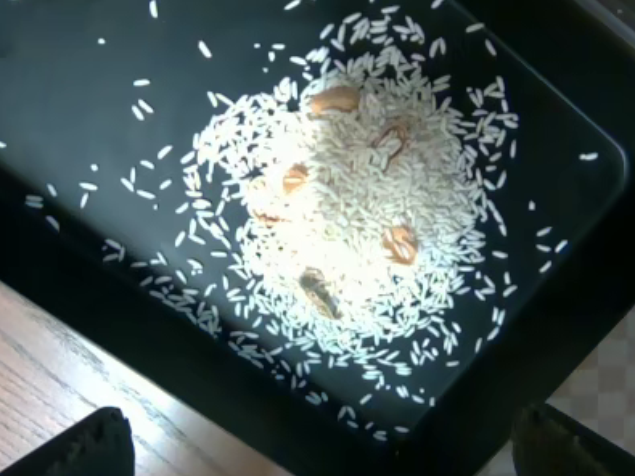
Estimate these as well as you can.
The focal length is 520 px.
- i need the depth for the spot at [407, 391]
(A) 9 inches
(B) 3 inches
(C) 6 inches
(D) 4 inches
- (A)
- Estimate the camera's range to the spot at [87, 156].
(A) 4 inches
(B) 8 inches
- (B)
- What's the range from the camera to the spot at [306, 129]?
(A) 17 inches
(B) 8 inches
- (B)
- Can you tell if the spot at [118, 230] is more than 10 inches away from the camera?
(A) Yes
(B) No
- (B)
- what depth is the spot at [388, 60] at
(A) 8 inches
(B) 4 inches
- (A)
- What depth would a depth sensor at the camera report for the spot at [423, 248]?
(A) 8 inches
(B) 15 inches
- (A)
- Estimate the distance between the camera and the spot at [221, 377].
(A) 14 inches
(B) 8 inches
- (B)
